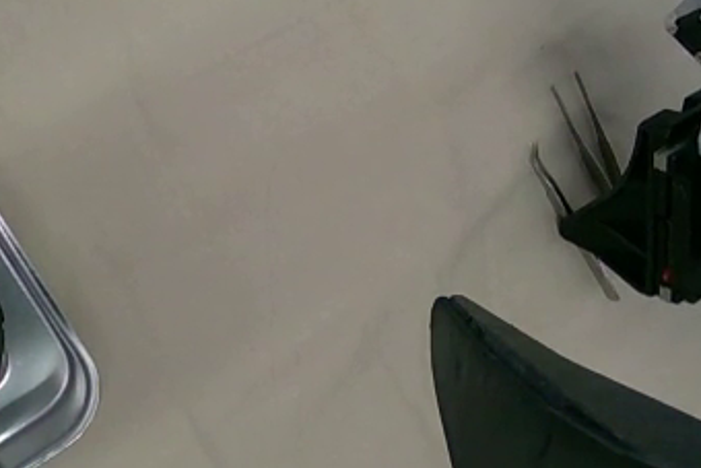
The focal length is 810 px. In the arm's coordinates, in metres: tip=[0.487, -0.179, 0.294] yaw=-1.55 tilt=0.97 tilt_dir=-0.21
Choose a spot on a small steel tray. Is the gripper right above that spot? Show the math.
Small steel tray: at (69, 343)
Going straight down, the gripper lands at: (70, 275)
Offset right in the picture ≈ -0.003 m
Offset up in the picture ≈ -0.031 m
Picture right, in the arm's axes = (cos(yaw), sin(yaw)) = (cos(-1.55), sin(-1.55)) = (0.021, -1.000)
Picture up, in the arm's axes = (-sin(yaw), cos(yaw)) = (1.000, 0.021)
Move = offset right · picture right + offset up · picture up = -0.003 · (0.021, -1.000) + (-0.031) · (1.000, 0.021) = (-0.031, 0.002) m
New position = tip + move = (0.487, -0.179) + (-0.031, 0.002) = (0.456, -0.177) m
Length of the move = √((-0.031)² + 0.002²) = 0.031 m
Lined up (within 0.02 m)? 0.031 ≥ 0.02, so no
